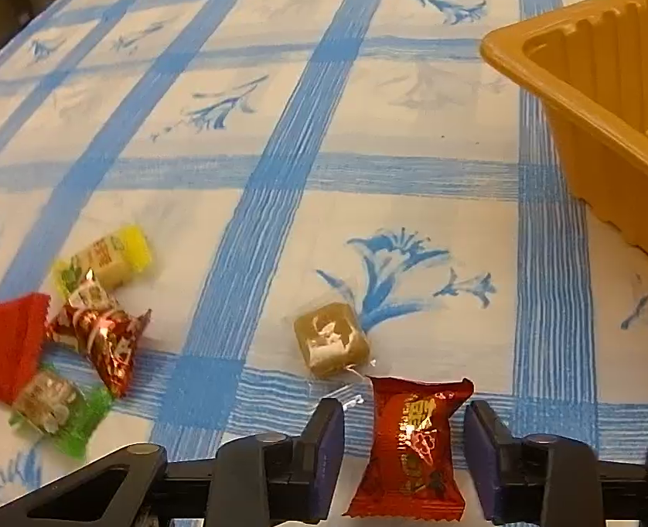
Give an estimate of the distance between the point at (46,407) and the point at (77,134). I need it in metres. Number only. 0.200
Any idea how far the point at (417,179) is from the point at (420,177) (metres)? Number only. 0.002
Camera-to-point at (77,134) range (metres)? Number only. 0.331
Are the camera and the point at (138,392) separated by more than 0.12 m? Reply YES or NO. YES
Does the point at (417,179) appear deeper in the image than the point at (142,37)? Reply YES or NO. NO
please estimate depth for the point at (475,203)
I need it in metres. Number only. 0.229
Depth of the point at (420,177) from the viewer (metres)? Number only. 0.244
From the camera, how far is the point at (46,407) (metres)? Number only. 0.188
